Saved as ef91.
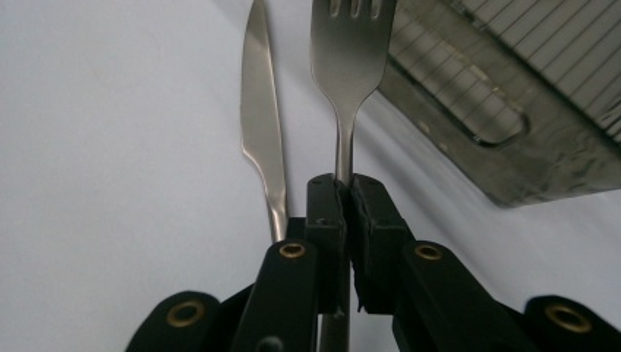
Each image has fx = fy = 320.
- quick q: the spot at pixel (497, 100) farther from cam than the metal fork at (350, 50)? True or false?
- True
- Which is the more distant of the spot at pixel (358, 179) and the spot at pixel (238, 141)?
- The spot at pixel (238, 141) is more distant.
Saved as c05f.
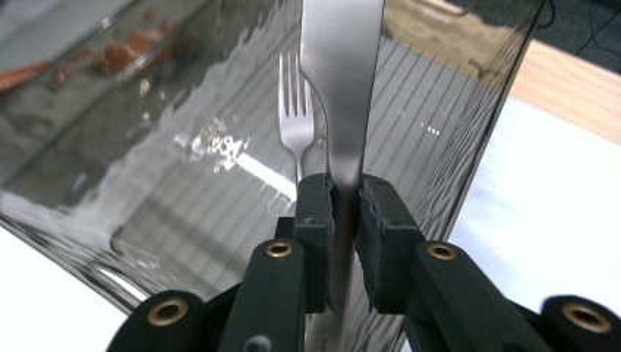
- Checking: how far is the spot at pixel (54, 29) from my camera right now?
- Its depth is about 25 cm.
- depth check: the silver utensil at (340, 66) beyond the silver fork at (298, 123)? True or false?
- False
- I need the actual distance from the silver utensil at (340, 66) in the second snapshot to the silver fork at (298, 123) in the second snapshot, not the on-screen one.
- My estimate is 13 cm.
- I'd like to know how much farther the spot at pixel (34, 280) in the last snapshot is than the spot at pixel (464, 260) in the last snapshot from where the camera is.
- Roughly 11 cm farther from the camera.
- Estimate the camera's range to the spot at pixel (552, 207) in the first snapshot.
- 16 cm.
